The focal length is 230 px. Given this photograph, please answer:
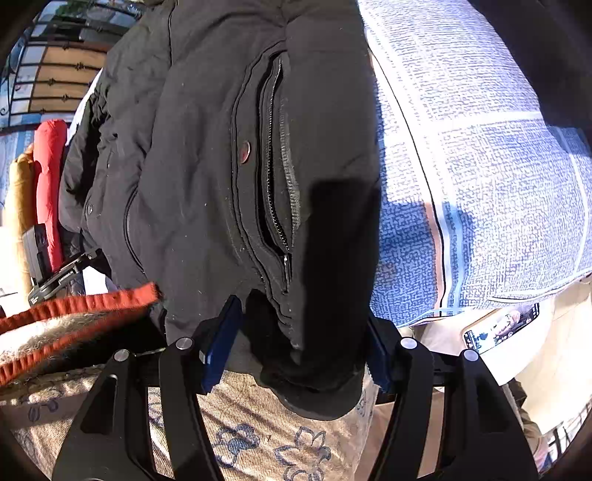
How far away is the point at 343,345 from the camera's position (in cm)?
8.1

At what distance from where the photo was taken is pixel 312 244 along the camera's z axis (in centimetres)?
7.6

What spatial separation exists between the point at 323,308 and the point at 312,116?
6.8cm

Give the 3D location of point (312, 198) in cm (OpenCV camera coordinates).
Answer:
(0.6, -1.4, 7.4)

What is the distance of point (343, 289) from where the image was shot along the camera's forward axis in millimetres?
77

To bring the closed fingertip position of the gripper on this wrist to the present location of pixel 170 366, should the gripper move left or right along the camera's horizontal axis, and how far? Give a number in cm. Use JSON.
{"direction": "left", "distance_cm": 4.0}

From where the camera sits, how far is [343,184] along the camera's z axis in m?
0.071

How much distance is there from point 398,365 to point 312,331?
3.5 centimetres

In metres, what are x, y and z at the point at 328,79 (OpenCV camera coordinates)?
(0.012, -0.057, 0.064)

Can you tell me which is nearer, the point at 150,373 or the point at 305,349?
the point at 150,373

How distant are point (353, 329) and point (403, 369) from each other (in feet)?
0.084

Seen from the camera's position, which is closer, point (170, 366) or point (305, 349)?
point (170, 366)

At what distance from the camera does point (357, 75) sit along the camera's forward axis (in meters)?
0.062

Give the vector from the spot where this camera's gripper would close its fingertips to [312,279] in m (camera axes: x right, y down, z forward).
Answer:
(0.005, -0.023, -0.052)

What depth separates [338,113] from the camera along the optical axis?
0.217 feet

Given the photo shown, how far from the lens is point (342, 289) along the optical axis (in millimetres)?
77

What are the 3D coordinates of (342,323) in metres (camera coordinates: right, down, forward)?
(0.018, 0.030, 0.079)

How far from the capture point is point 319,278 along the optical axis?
0.252ft

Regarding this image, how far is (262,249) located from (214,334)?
4.2 centimetres

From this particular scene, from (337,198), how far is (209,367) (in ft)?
0.238

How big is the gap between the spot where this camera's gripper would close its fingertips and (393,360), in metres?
0.072

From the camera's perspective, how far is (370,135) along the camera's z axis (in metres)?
0.067

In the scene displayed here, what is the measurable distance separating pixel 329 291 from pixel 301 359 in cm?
3.3
